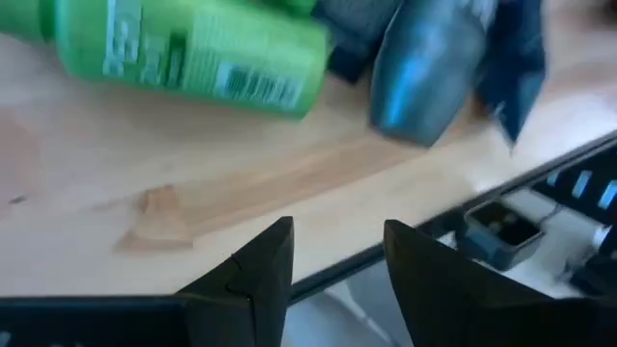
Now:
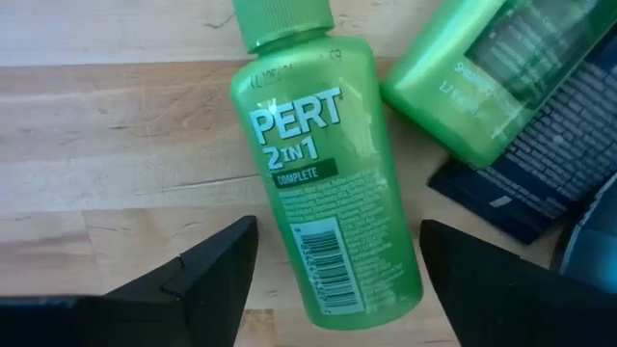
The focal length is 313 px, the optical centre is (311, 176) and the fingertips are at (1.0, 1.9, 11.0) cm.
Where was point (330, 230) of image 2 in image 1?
[229, 70]
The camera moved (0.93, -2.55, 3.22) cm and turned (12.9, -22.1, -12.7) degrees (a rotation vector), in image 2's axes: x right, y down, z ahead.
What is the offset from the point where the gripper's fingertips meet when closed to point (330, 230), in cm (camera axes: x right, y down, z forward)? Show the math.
In image 1: (229, 70)
Lens distortion: small
With the camera's turn undone = (229, 70) rotated by (-12.9, 22.1, 12.7) degrees = (368, 144)
Disparity in y = 144 - 230 = -86 px
Pixels from centre = 144 - 176 = -32 px
Depth = (focal length * move down - pixels from centre * move ahead) / disparity = (313 * (-2.55) - (-32) * 3.22) / (-86) = (-798.15 - (-103.04)) / (-86) = -695.11 / (-86) = 8.1 cm
Right of the camera = (x - centre x) * depth / focal length = (330 - 311) * 8.1 / 313 = 0.5 cm
Down from the camera = (y - centre y) * depth / focal length = (230 - 176) * 8.1 / 313 = 1.4 cm
From the fingertips = (right, down, depth) - fingertips = (0.5, 1.4, 8.1) - (1.0, 1.9, 11.0) = (-0.5, -0.5, -2.9) cm
Between the fingers? maybe
